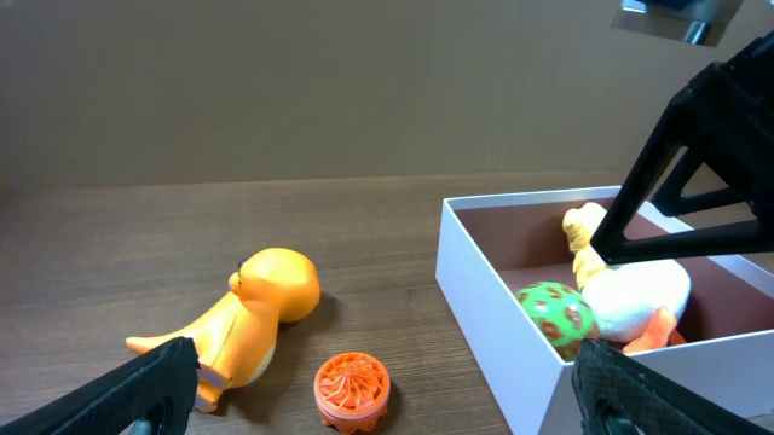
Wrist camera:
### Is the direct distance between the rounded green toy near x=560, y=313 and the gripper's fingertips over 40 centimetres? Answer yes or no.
No

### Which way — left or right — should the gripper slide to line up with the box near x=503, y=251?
Right

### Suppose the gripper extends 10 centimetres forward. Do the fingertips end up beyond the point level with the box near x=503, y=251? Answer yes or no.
No

